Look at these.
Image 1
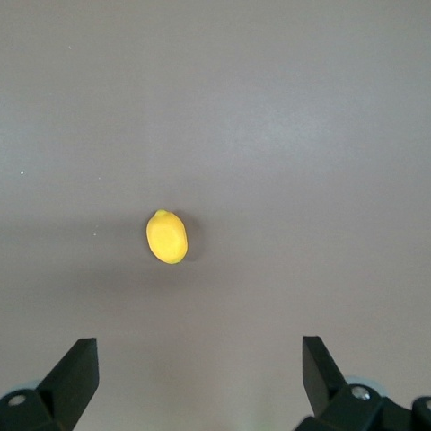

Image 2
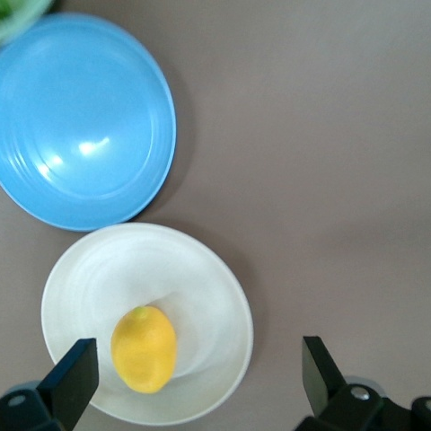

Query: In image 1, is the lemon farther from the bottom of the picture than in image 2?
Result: Yes.
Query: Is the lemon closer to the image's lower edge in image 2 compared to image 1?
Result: Yes.
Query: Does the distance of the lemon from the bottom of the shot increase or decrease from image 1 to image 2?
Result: Decrease.
